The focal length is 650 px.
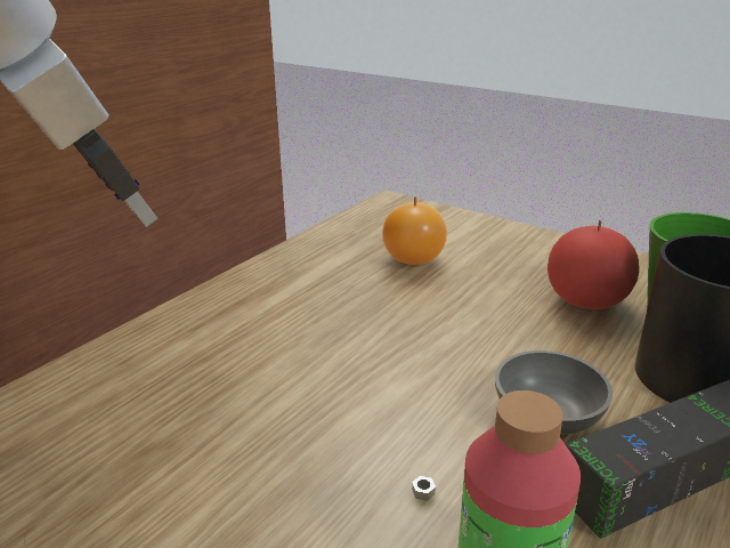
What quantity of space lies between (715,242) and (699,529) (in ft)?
0.732

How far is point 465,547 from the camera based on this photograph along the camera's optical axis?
1.092 feet

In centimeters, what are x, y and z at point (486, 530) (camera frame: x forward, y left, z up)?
(31.2, -5.8, -12.3)

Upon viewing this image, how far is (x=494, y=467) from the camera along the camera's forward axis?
0.997ft

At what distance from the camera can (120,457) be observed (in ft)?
1.437

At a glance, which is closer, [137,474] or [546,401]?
[546,401]

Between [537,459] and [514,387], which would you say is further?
[514,387]

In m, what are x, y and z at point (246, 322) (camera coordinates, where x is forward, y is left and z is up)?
(0.588, 0.107, -0.044)

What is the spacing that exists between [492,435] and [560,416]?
0.034 metres

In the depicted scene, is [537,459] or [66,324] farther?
[66,324]

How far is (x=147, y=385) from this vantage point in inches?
19.98

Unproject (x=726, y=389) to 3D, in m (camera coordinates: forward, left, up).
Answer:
(0.430, -0.239, -0.077)

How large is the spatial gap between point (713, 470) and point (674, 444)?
4.2 centimetres

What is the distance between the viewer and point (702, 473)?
396mm

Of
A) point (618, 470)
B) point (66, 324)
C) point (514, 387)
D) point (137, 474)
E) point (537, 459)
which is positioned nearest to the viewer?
point (537, 459)

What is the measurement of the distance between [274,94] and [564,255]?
0.541 meters

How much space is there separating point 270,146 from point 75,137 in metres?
0.607

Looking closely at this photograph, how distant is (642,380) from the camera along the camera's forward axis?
1.650ft

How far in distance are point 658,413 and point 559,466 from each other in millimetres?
144

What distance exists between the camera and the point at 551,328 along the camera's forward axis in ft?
1.885

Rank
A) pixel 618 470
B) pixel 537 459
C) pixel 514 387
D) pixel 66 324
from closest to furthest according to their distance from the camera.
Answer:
pixel 537 459
pixel 618 470
pixel 514 387
pixel 66 324

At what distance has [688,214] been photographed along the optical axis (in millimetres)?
581

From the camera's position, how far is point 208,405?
48.5cm
